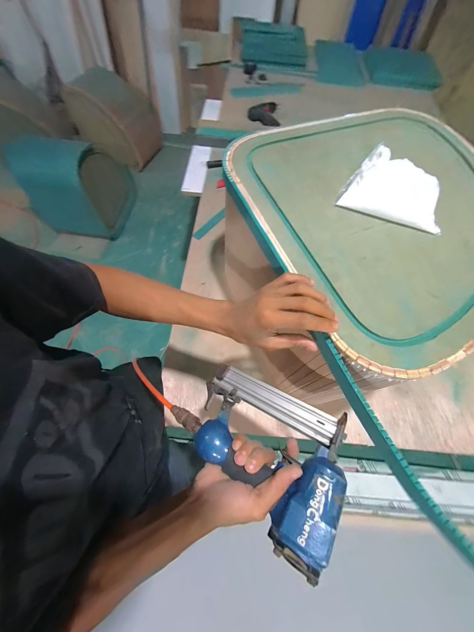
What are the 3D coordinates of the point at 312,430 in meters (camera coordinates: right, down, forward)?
(0.102, 0.154, 0.318)

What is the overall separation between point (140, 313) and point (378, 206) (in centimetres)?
44.1

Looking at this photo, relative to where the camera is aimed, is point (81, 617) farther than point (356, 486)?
No

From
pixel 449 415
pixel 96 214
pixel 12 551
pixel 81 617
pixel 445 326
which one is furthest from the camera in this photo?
pixel 96 214

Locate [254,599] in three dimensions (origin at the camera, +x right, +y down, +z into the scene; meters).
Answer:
(0.081, 1.304, 1.086)

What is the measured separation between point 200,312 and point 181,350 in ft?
1.134

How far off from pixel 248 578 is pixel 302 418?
4.319ft

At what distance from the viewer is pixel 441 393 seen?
2.187ft

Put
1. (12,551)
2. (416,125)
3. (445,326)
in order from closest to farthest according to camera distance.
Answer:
(12,551) < (445,326) < (416,125)

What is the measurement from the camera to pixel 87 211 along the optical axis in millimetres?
1785

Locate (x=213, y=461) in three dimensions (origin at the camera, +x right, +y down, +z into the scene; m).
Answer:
(-0.032, 0.198, 0.320)

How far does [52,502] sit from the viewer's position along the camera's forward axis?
0.732ft

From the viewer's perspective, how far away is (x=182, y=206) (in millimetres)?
2009

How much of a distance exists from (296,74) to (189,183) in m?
1.103

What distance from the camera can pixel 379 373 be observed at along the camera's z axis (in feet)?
0.992

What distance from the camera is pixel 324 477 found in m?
0.269

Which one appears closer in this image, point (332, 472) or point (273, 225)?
point (332, 472)

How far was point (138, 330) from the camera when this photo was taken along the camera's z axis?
1540 mm

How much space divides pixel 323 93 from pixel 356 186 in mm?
1324

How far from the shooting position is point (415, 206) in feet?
1.312

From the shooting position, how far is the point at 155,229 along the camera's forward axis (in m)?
1.953

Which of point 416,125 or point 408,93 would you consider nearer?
point 416,125

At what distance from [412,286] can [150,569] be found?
509 mm
